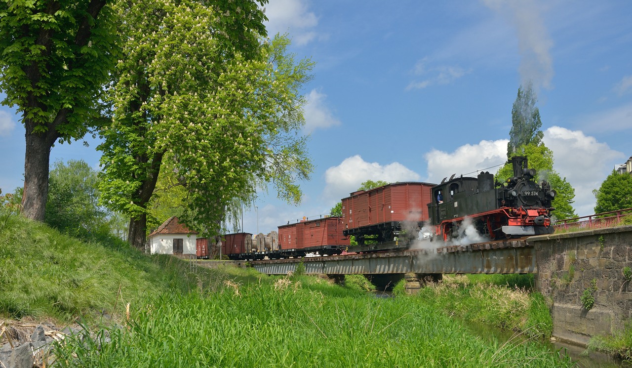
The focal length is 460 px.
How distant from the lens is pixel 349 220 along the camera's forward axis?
107 feet

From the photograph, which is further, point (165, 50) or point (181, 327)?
point (165, 50)

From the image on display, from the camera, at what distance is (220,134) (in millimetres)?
19500

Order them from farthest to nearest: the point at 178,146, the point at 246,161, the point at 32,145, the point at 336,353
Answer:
the point at 246,161, the point at 178,146, the point at 32,145, the point at 336,353

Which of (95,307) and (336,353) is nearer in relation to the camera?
(336,353)

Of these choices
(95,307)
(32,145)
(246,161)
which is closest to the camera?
(95,307)

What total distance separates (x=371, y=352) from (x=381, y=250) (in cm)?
2299

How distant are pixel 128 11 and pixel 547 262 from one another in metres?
20.0

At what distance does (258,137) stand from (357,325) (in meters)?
14.0

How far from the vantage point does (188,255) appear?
43062 mm

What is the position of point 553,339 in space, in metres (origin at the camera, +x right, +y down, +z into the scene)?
(7.56, 4.93, 14.70)

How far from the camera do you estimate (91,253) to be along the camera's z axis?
11.6 m

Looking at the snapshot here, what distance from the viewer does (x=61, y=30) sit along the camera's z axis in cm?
1345

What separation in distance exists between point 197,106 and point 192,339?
1370 centimetres

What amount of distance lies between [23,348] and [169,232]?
47937 mm

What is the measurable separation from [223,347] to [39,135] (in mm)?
10247

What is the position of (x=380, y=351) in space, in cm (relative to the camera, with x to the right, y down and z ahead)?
(90, 233, 643)

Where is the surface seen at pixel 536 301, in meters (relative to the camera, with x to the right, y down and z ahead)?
(7.79, 4.12, 16.30)

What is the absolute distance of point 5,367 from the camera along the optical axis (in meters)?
5.31

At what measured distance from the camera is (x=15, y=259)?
30.2 feet

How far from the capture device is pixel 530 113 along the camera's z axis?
57656 millimetres

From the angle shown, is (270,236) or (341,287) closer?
(341,287)

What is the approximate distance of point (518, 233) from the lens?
62.0 feet
